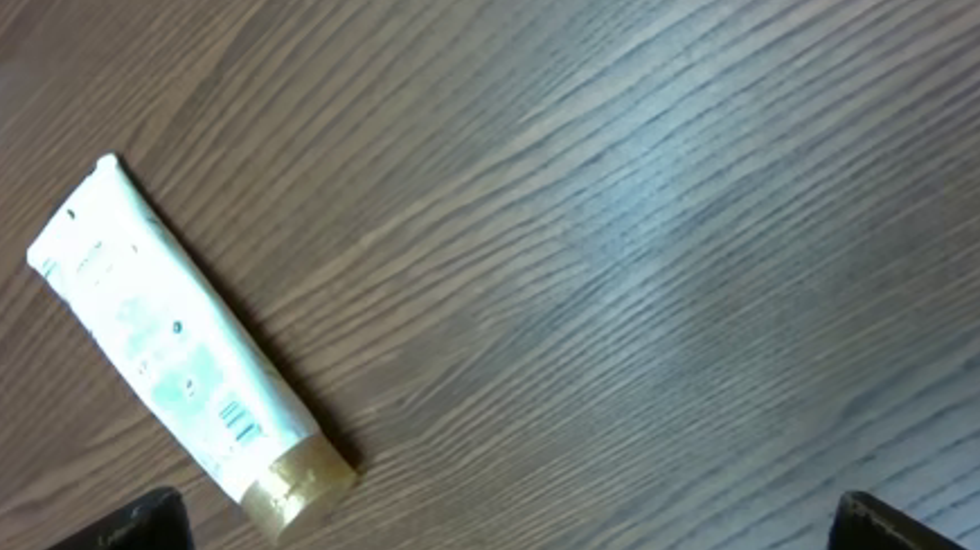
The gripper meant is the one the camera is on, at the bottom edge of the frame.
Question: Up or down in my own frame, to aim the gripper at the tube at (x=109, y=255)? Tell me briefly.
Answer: It's down in the gripper's frame.

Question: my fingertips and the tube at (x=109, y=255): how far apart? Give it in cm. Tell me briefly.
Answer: That's about 33.7 centimeters.

